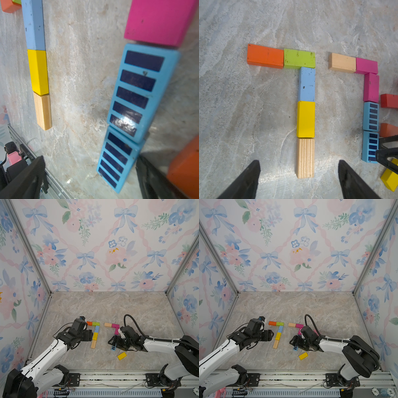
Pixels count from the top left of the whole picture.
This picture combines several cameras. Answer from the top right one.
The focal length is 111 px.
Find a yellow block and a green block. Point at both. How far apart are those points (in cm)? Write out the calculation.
Yellow block: at (305, 118), depth ≈ 19.8 cm
Green block: at (299, 58), depth ≈ 20.8 cm
Difference in the image plane ≈ 10.5 cm
Depth difference = 20.8 − 19.8 = 1.0 cm
Distance = √(difference in the image plane² + depth difference²) = √(10.5² + 1.0²) = 10.5 cm
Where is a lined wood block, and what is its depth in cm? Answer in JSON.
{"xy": [305, 157], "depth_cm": 19.1}
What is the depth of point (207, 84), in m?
0.179
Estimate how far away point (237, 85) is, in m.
0.190
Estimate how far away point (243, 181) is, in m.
0.070
